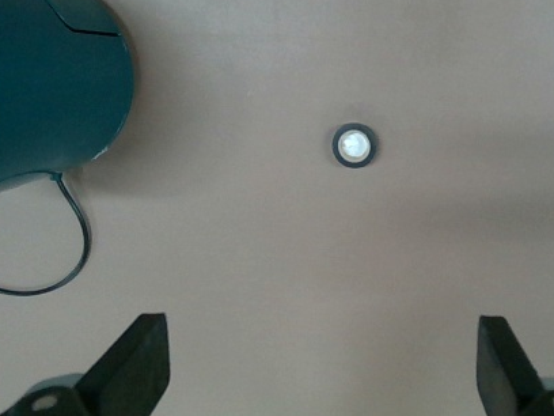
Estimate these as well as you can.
The large dark teal drum at (27, 84) appears at a camera distance of 16.9 inches.
The lateral move that lines the hand up with the large dark teal drum at (27, 84) is 10.2 inches left.
In the wrist camera image, the vertical offset of the large dark teal drum at (27, 84) from the gripper's pointing line is 3.7 inches up.
